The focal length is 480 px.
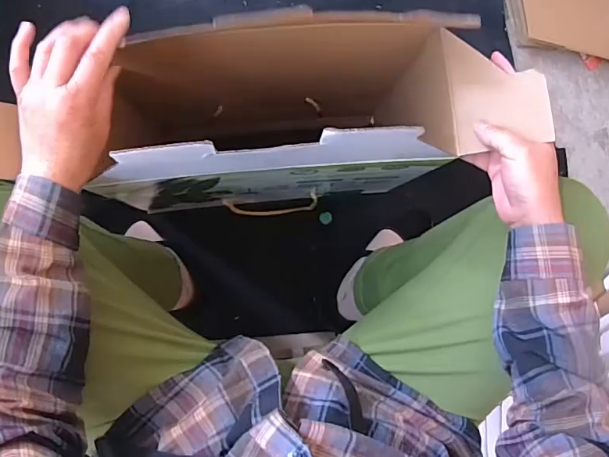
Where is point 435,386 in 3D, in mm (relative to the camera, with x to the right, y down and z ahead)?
(132, 154, 445)

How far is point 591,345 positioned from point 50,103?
451mm

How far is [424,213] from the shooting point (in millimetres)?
773

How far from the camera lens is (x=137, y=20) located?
0.781 metres

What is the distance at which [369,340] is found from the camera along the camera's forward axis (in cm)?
46.6

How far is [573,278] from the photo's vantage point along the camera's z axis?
0.343 meters

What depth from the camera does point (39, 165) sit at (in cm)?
31.2

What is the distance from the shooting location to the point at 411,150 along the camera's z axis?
0.367m

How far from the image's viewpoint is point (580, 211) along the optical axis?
413 mm

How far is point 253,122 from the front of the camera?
71.5cm

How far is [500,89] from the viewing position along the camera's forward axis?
387 mm

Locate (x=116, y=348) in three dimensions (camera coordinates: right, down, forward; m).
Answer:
(-0.169, 0.108, 0.401)

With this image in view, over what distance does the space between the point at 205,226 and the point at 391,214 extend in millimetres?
299

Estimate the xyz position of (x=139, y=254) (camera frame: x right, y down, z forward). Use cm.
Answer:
(-20.3, 3.1, 56.5)

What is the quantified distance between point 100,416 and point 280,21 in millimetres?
376
